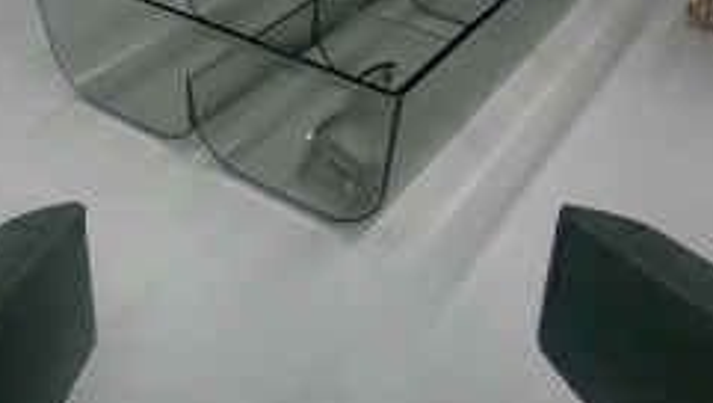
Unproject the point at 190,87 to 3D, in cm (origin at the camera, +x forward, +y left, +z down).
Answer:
(17.0, 4.5, -3.0)

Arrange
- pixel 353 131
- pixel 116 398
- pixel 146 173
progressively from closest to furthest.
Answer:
pixel 116 398, pixel 353 131, pixel 146 173

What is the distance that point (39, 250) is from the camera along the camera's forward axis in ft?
0.24

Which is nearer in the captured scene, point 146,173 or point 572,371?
point 572,371

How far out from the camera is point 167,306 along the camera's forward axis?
0.14 metres

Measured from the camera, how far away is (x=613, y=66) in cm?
24.6

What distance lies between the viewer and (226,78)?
0.16m

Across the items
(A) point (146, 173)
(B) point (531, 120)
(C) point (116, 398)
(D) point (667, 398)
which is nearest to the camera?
(D) point (667, 398)

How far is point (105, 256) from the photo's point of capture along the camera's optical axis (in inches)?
6.13

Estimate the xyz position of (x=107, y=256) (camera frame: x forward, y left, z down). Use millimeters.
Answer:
(156, 63, 14)

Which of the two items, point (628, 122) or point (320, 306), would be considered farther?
point (628, 122)

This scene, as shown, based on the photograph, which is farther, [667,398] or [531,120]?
[531,120]

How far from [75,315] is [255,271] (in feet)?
0.25

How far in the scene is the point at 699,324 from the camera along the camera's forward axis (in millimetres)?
64

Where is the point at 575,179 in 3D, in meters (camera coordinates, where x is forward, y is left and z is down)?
(0.196, -0.062, -0.006)

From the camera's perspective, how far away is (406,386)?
0.448 feet

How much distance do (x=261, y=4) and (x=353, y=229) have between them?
0.311 ft

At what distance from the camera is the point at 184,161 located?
0.607ft

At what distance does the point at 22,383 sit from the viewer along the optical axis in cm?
6.7

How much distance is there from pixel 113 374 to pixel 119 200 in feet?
0.19

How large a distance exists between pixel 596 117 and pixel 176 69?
0.442ft

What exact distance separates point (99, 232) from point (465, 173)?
0.10 metres

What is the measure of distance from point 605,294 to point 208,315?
0.09m
